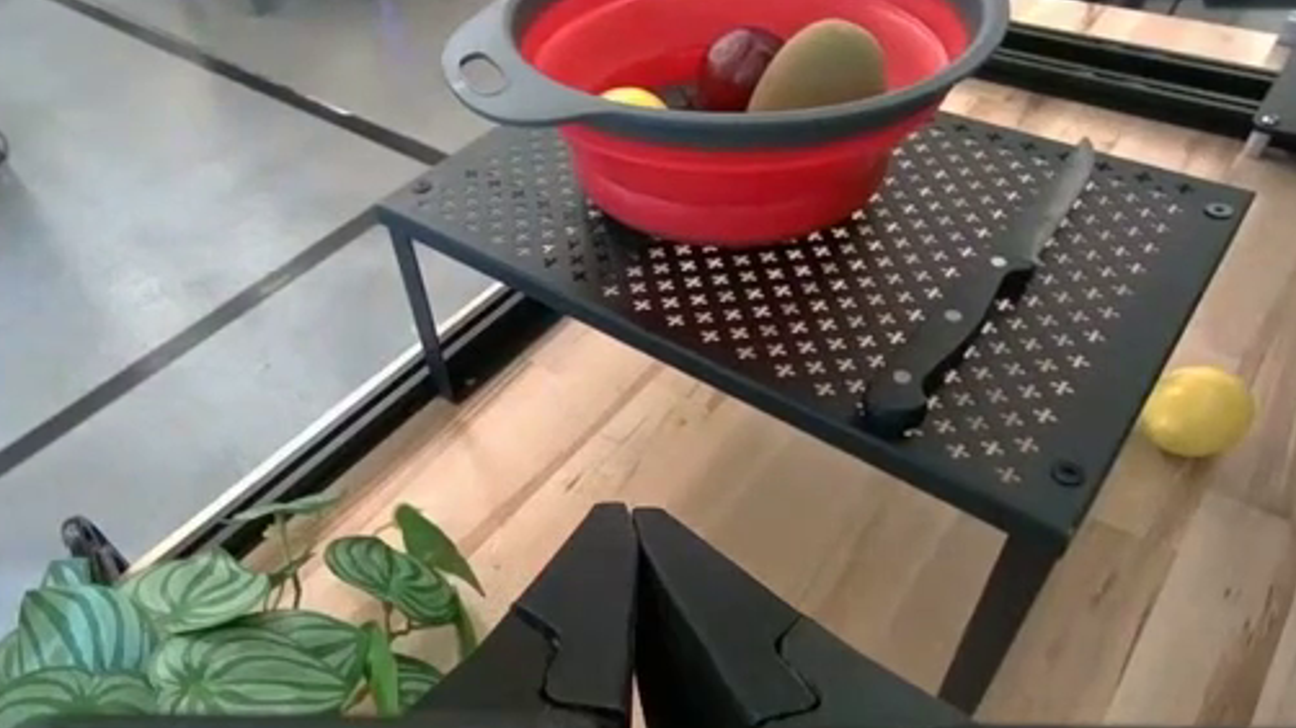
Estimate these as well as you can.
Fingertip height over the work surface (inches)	10.3
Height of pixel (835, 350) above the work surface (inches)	5.3
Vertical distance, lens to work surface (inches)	14.0
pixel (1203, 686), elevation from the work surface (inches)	0.0
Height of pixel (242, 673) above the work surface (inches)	5.0
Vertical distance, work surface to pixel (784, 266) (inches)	5.3
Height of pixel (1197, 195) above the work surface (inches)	5.3
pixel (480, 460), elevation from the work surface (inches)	0.0
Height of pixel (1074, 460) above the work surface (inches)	5.3
